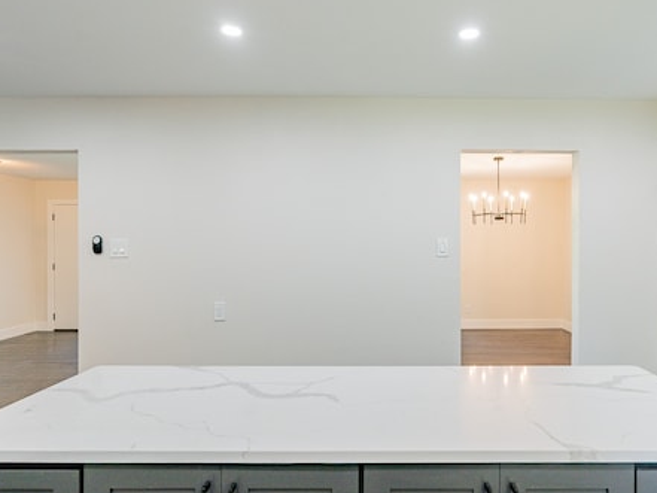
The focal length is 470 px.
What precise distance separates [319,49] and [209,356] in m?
2.18

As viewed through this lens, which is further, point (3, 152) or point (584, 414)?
point (3, 152)

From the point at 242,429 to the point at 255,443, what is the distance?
9cm

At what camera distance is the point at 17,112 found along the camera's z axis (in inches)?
137

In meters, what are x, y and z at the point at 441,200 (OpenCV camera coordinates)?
(0.80, -0.33, 3.19)

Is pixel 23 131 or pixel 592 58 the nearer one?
pixel 592 58

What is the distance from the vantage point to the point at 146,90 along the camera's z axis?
126 inches

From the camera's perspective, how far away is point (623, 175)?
3069mm

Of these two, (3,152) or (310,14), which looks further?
(3,152)

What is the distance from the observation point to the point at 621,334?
3099 millimetres

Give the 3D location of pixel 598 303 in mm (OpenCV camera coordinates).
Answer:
(1908, 400, 3110)

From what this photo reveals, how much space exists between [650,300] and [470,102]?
1.90m

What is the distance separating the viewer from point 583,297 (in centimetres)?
312

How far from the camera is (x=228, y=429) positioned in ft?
4.17

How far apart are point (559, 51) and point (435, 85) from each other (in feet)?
2.62

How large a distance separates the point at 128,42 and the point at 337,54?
3.41 feet

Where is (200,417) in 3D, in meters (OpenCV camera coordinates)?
(-0.35, 0.47, 1.36)

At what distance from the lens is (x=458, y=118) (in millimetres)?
3166

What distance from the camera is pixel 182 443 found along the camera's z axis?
121 centimetres

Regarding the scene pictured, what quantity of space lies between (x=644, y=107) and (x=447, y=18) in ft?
6.55

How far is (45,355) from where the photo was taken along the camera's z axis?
6061 millimetres

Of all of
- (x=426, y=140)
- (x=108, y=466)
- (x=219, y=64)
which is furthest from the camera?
(x=426, y=140)

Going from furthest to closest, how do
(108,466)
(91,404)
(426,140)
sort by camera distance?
(426,140) > (91,404) > (108,466)
